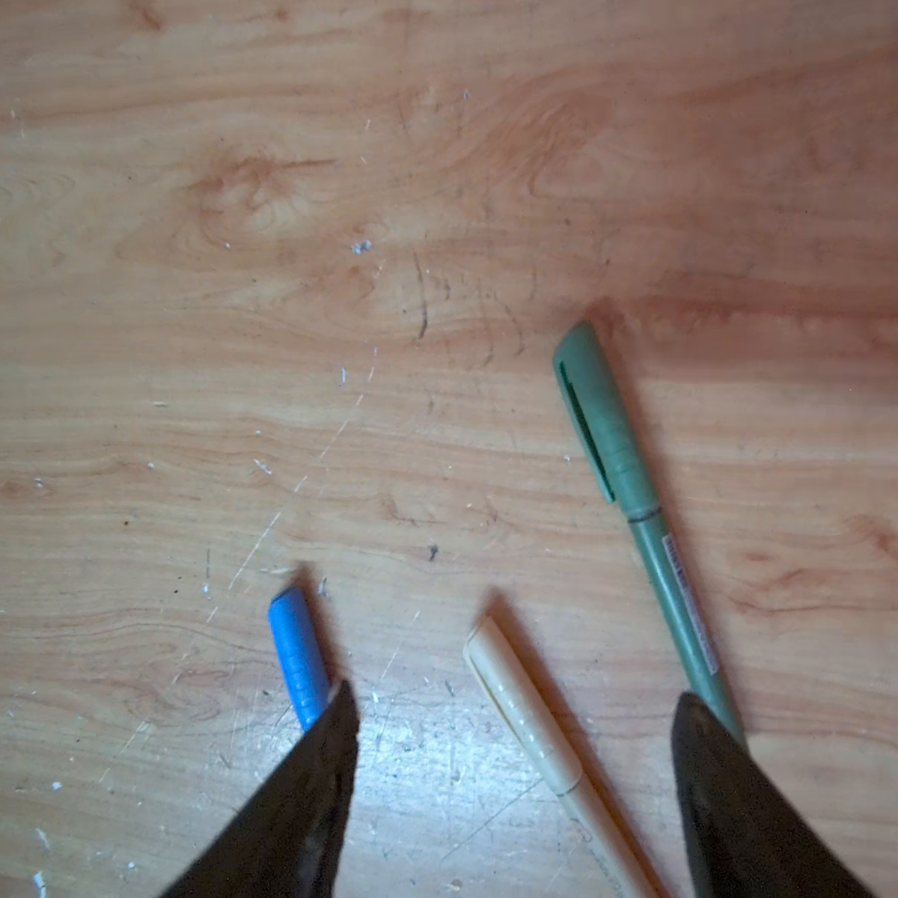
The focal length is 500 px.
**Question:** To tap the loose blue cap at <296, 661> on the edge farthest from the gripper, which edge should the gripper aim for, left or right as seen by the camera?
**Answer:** Left

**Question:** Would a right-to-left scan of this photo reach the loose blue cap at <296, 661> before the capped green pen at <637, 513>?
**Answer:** No

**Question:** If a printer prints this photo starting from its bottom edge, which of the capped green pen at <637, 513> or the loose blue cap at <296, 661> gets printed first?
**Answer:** The loose blue cap

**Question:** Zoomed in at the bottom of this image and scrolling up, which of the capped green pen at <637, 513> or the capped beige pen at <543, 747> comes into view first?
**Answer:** The capped beige pen

